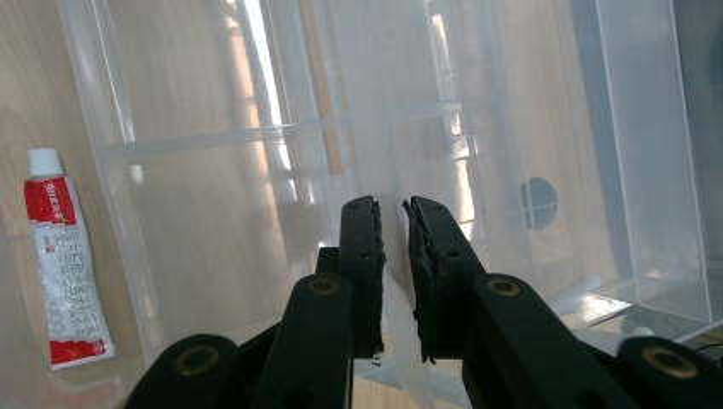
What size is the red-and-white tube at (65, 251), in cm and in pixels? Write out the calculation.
Real size ≈ 13.0 cm
Endpoints: (49, 148), (83, 362)
Size in the image = √((83 - 49)² + (362 - 148)²) = 217 px
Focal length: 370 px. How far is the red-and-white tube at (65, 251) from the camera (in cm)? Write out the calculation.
Distance = focal length × real size / size in the image = 370 × 13.0 / 217 = 22.2 cm
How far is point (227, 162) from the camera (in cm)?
26.3
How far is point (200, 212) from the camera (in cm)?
25.7
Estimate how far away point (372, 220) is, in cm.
9.7
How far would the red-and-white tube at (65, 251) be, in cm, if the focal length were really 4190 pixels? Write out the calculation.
Distance = focal length × real size / size in the image = 4190 × 13.0 / 217 = 251.0 cm
